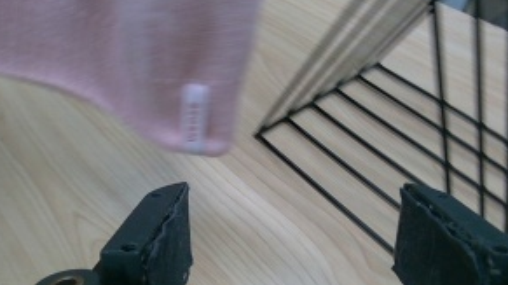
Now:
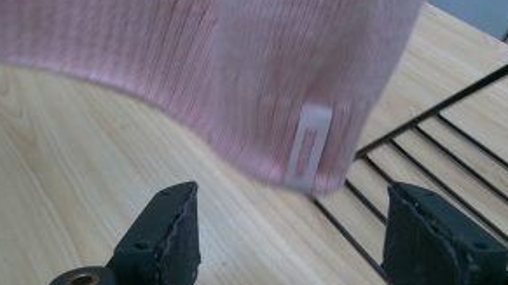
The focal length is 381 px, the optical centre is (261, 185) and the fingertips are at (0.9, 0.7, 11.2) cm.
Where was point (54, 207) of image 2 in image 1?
[26, 170]
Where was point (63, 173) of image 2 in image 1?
[34, 142]
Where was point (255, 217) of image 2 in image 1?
[214, 163]
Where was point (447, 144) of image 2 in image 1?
[390, 90]
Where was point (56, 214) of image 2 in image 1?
[28, 176]
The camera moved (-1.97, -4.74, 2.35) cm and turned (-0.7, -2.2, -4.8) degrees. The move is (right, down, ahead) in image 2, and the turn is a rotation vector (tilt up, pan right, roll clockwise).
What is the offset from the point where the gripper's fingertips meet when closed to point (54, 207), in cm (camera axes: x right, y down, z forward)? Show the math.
In image 1: (26, 170)
Lens distortion: small
Corrected for the turn = (26, 170) rotated by (0.7, 2.2, 4.8) degrees = (48, 147)
Shift in y = 147 - 207 = -60 px
Pixels from centre = 147 - 185 = -38 px
Depth = (focal length · move down - pixels from centre · move ahead) / shift = (381 · (-4.74) - (-38) · 2.35) / (-60) = (-1805.94 - (-89.3)) / (-60) = -1716.64 / (-60) = 28.6 cm
Right of the camera = (x - centre x) · depth / focal length = (54 - 261) · 28.6 / 381 = -15.5 cm
Down from the camera = (y - centre y) · depth / focal length = (207 - 185) · 28.6 / 381 = 1.7 cm
Offset = (right, down, depth) - fingertips = (-15.5, 1.7, 28.6) - (0.9, 0.7, 11.2) = (-16.4, 1.0, 17.4) cm
Between the fingers? no
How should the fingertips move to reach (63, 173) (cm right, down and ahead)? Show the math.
In image 1: (34, 142)
Lens distortion: small
Corrected for the turn = (34, 142) rotated by (0.7, 2.2, 4.8) degrees = (57, 120)
Shift in y = 120 - 173 = -53 px
Pixels from centre = 120 - 185 = -65 px
Depth = (focal length · move down - pixels from centre · move ahead) / shift = (381 · (-4.74) - (-65) · 2.35) / (-53) = (-1805.94 - (-152.75)) / (-53) = -1653.19 / (-53) = 31.2 cm
Right of the camera ≈ -16.3 cm
Down from the camera ≈ -0.9 cm
Offset = (right, down, depth) - fingertips = (-16.3, -0.9, 31.2) - (0.9, 0.7, 11.2) = (-17.2, -1.6, 20.0) cm
Between the fingers? no
